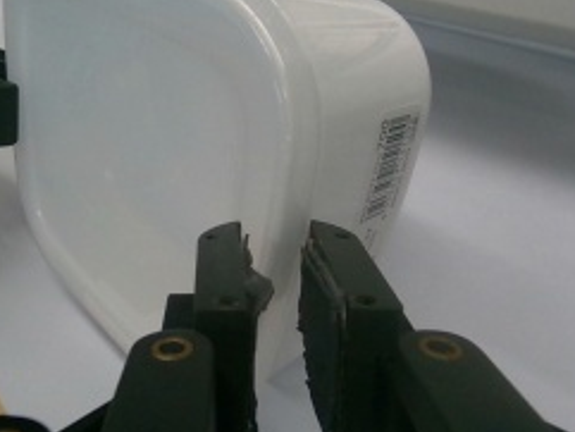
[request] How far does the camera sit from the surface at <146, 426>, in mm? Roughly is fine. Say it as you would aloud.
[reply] Fifty-one millimetres.
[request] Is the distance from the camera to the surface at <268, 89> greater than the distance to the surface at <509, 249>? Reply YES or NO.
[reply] NO.
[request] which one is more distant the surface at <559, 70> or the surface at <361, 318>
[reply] The surface at <559, 70>.
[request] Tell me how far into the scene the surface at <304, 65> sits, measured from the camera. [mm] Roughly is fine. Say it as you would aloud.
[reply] Ninety-five millimetres.
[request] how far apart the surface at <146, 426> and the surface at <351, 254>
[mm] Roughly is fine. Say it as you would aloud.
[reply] Forty-nine millimetres.
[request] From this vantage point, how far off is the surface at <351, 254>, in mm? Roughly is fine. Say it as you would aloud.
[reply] Ninety-one millimetres.
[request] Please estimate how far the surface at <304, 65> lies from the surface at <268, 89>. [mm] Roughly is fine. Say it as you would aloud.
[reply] Eight millimetres.
